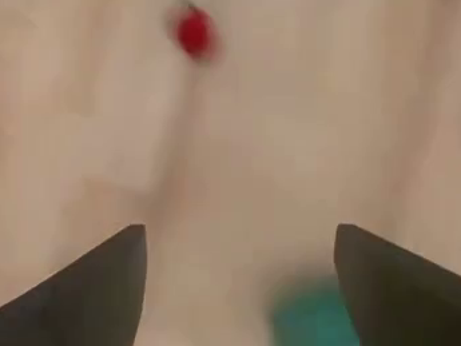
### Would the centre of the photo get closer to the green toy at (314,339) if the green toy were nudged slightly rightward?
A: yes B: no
B: no

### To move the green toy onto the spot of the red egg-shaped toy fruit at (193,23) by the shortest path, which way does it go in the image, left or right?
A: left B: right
A: left

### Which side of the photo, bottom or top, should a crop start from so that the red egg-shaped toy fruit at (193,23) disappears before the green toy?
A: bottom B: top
B: top

